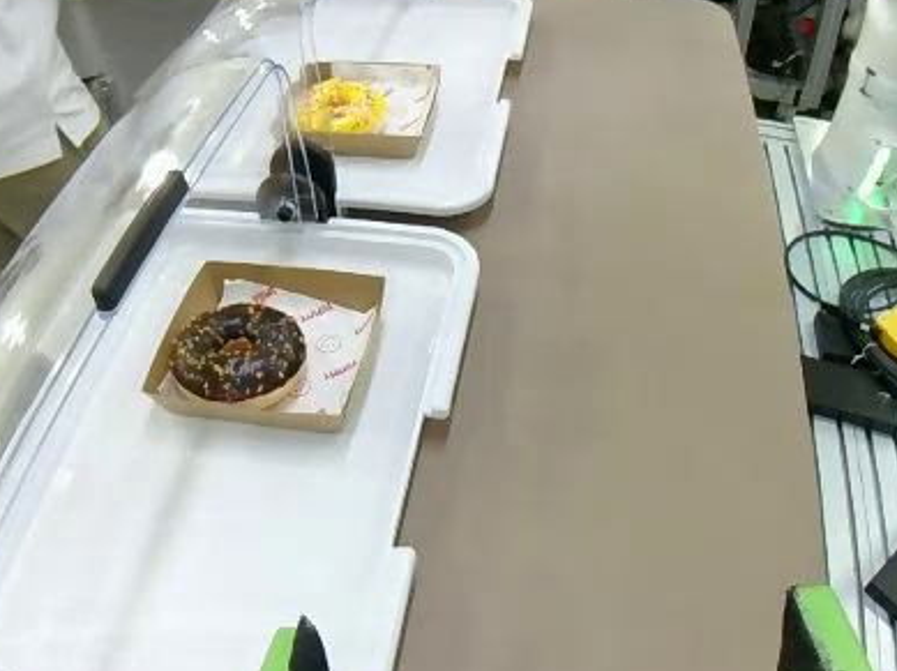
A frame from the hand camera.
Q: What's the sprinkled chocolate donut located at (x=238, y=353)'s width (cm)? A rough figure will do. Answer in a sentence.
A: The true width of the sprinkled chocolate donut located at (x=238, y=353) is 9 centimeters.
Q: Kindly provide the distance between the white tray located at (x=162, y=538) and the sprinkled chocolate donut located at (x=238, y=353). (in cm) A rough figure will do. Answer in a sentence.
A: Between the white tray located at (x=162, y=538) and the sprinkled chocolate donut located at (x=238, y=353), the distance is 14 centimeters.
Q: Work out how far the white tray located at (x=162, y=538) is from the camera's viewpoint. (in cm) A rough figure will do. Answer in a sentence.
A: The z-distance from the camera to the white tray located at (x=162, y=538) is 49 centimeters.
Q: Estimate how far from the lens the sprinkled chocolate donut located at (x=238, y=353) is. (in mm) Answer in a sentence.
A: The sprinkled chocolate donut located at (x=238, y=353) lies at roughly 550 millimeters from the camera.
